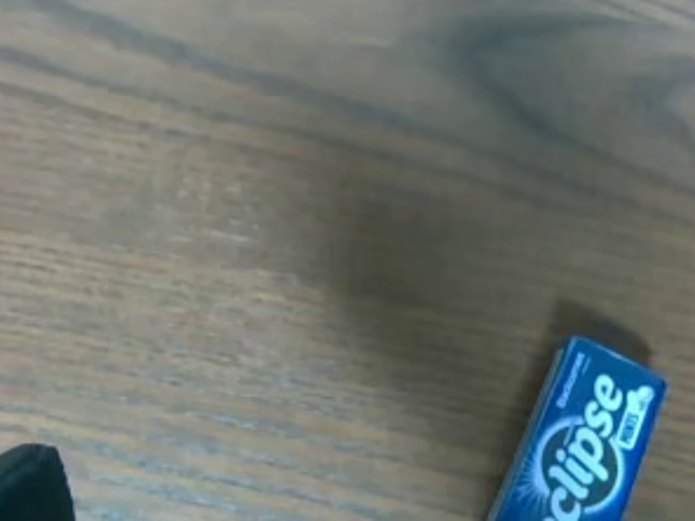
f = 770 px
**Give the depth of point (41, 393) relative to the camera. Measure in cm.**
27.6 centimeters.

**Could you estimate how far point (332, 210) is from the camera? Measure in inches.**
11.8 inches.

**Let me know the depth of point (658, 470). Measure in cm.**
27.6 centimeters.

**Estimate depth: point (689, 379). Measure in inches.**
11.2 inches.

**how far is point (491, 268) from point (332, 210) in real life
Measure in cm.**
6.6 centimeters.

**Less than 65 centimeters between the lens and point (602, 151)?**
Yes.

